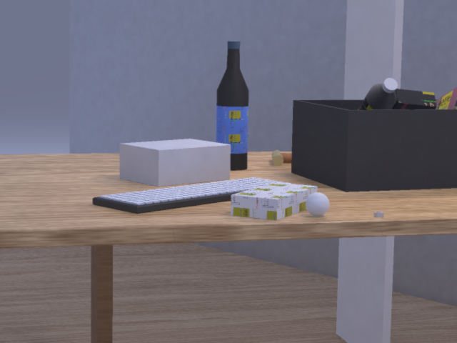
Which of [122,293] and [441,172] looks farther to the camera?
[122,293]

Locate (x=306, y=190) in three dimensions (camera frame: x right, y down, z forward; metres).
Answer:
(0.146, 0.035, 2.024)

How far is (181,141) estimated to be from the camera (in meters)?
2.445

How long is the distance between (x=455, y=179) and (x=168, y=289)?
3.083m

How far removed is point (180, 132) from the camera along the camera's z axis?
6.395 metres

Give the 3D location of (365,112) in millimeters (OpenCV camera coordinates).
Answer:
(284, -122, 2246)

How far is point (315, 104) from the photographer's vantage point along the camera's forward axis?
7.841 ft

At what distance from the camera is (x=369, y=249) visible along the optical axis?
4176mm

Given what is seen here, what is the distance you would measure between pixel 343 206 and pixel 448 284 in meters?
3.145

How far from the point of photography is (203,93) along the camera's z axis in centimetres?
621.7

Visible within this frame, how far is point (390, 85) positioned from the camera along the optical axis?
2317 mm

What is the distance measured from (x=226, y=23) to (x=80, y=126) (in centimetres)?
154.2

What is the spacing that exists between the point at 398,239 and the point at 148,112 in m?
1.993

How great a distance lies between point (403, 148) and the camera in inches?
89.99

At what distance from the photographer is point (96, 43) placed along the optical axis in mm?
6924

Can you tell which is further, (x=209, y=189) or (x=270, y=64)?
(x=270, y=64)

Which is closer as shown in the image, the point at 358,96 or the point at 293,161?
the point at 293,161
